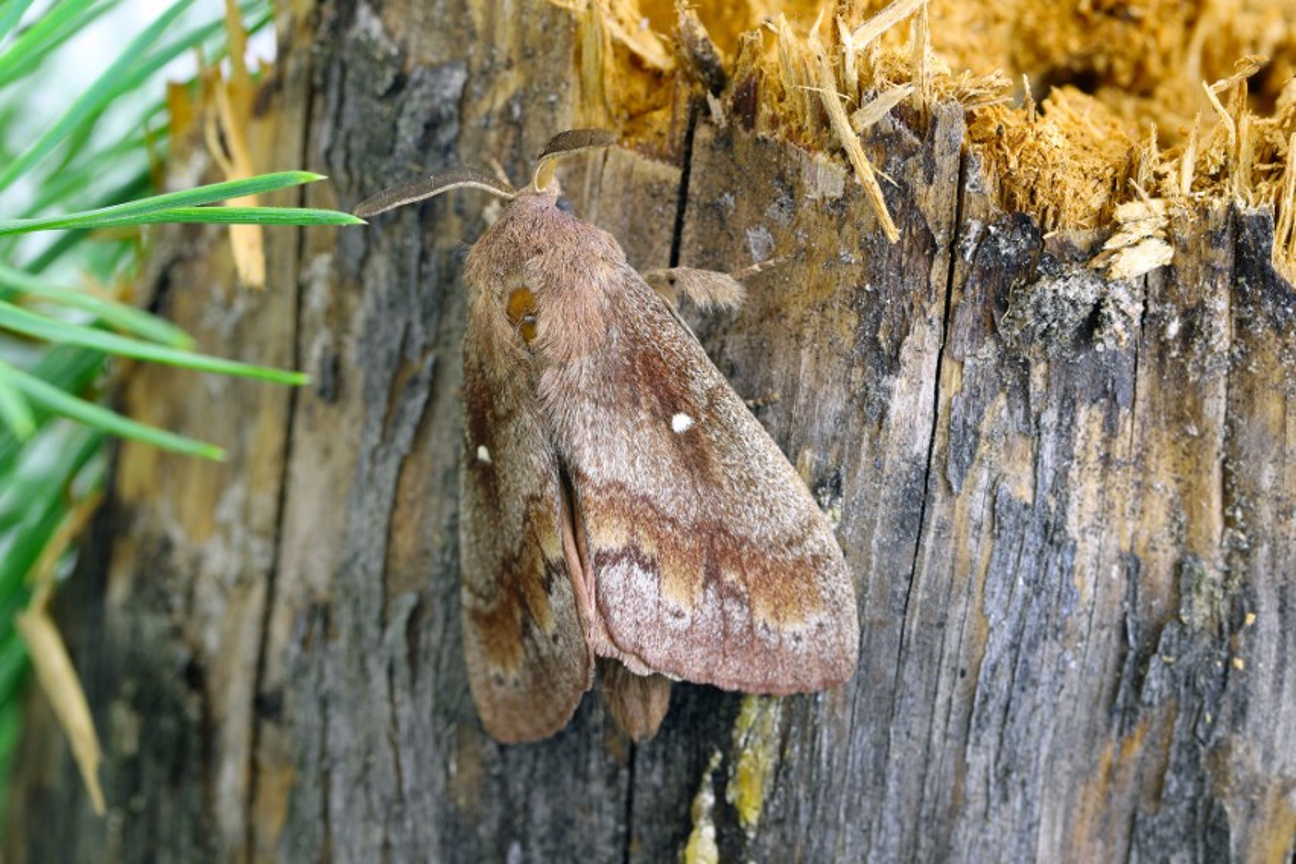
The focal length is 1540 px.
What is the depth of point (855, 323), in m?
0.09
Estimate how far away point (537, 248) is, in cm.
9.6
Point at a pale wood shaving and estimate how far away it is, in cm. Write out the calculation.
Position in the image: (851, 139)
Opposite edges: (811, 34), (893, 242)
Size in pixels = √((893 − 811)² + (242 − 34)²) = 224 px
Physical size ≈ 1.3 cm
Distance = focal length × physical size ÷ size in pixels = 1540 × 1.3 ÷ 224 = 8.9 cm
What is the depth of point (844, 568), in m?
0.09
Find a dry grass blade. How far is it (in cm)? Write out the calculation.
Position in the image: (64, 695)
Opposite edges: (31, 610), (102, 814)
Size in pixels = √((102 − 31)² + (814 − 610)²) = 216 px
Physical size ≈ 1.7 cm
Distance = focal length × physical size ÷ size in pixels = 1540 × 1.7 ÷ 216 = 12.1 cm
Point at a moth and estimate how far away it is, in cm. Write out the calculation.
Position in the image: (621, 486)
Opposite edges: (479, 171), (698, 682)
Size in pixels = √((698 − 479)² + (682 − 171)²) = 556 px
Physical size ≈ 3.4 cm
Distance = focal length × physical size ÷ size in pixels = 1540 × 3.4 ÷ 556 = 9.4 cm
